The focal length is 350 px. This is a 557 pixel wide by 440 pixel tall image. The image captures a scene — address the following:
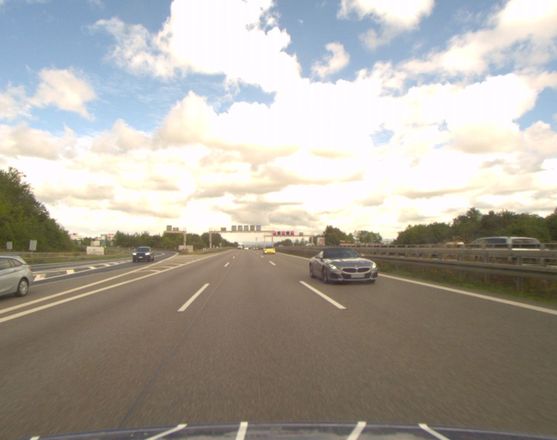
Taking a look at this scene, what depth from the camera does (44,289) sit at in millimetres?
13782

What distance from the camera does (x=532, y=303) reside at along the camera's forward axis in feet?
30.5

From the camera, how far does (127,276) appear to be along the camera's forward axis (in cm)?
1902

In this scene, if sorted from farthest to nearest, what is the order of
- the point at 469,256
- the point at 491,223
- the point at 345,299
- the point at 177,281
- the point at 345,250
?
the point at 491,223, the point at 345,250, the point at 177,281, the point at 469,256, the point at 345,299

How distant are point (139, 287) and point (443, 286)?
11540 mm

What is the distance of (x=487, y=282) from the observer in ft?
40.3

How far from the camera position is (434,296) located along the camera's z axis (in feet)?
34.5

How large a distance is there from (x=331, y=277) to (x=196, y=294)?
698 centimetres

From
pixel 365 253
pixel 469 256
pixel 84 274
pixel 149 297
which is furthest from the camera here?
pixel 365 253

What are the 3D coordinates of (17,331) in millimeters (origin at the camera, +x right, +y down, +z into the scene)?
(-5450, 2312, 6556)

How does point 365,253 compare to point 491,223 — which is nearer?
point 365,253

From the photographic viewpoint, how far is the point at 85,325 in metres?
7.09

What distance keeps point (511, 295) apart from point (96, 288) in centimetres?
1444

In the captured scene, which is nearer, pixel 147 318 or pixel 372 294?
pixel 147 318

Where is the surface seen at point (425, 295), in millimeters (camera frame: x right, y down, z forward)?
(4235, 2263, 10591)

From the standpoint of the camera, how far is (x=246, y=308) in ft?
28.6

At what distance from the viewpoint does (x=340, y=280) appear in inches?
583

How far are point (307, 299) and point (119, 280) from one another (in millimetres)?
11479

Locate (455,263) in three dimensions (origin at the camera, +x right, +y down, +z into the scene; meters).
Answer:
(7.25, 1.89, 15.23)

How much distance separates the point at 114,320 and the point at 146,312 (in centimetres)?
107

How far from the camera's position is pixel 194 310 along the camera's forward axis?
8.51m

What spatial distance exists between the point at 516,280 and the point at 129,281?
15409 mm

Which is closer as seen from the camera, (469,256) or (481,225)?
(469,256)
